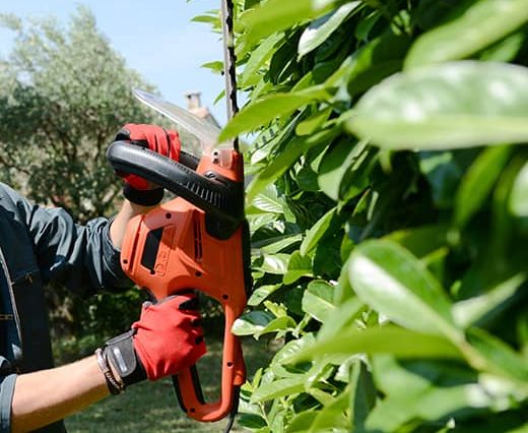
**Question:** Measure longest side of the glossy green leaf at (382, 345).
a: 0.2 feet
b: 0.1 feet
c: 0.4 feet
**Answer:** c: 0.4 feet

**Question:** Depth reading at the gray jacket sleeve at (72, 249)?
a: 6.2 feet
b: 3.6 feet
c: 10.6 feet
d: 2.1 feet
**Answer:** a: 6.2 feet

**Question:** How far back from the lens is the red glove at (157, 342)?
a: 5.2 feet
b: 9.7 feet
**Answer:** a: 5.2 feet

